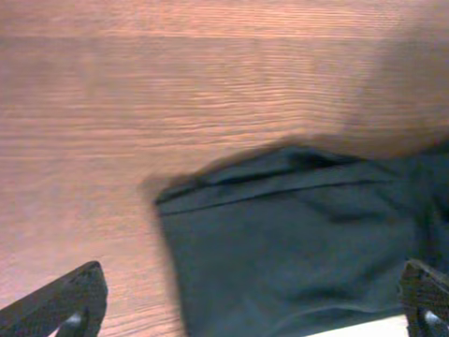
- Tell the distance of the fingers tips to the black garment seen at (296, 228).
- My estimate: 7.3 in.
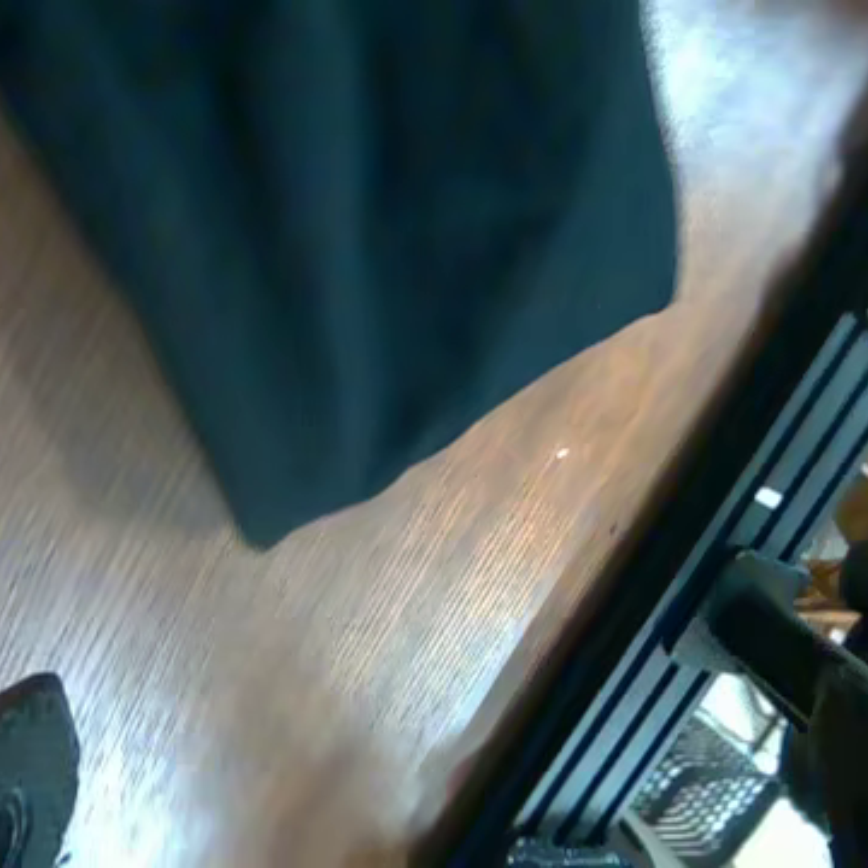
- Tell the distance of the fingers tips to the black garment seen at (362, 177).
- My estimate: 4.1 in.
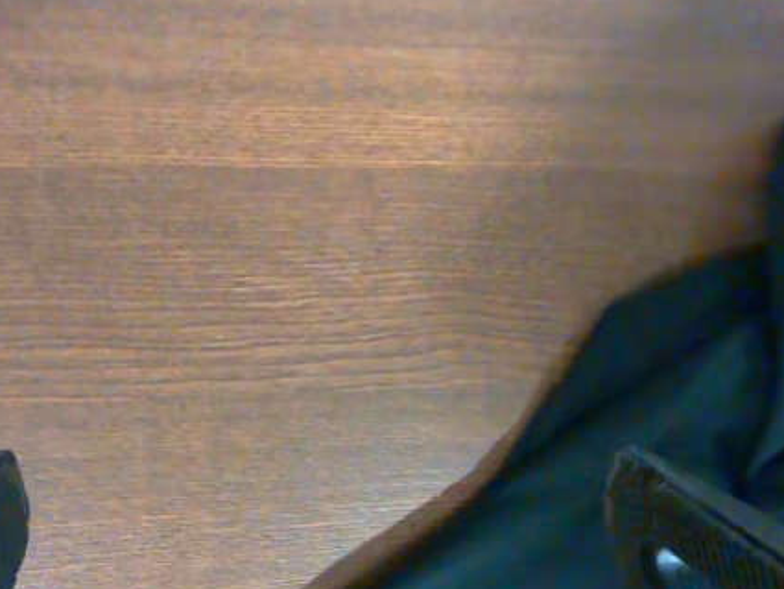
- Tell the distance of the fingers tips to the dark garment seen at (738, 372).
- My estimate: 12.1 in.
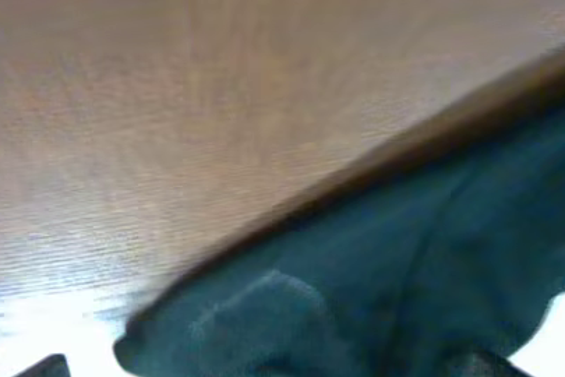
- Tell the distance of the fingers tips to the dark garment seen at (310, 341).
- My estimate: 4.7 in.
